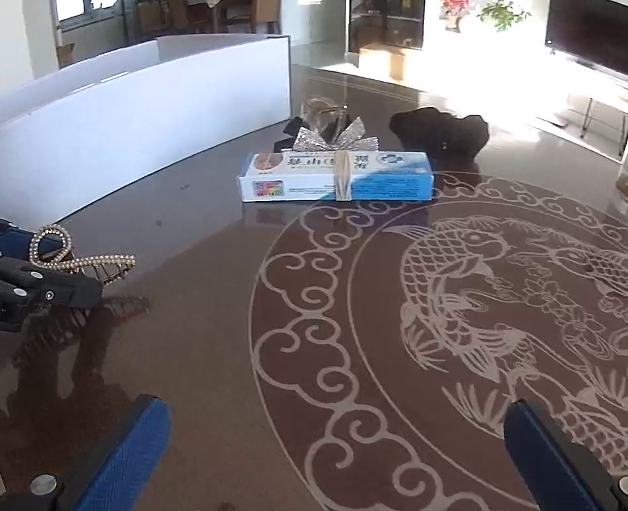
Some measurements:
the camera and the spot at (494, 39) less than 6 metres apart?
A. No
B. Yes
B

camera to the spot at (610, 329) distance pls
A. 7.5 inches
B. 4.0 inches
A

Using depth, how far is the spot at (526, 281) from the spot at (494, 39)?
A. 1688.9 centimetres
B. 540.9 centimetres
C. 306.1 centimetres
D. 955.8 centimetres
C

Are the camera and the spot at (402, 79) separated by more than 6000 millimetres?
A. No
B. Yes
A

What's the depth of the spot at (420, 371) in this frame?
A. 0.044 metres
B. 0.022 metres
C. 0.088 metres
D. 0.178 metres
D

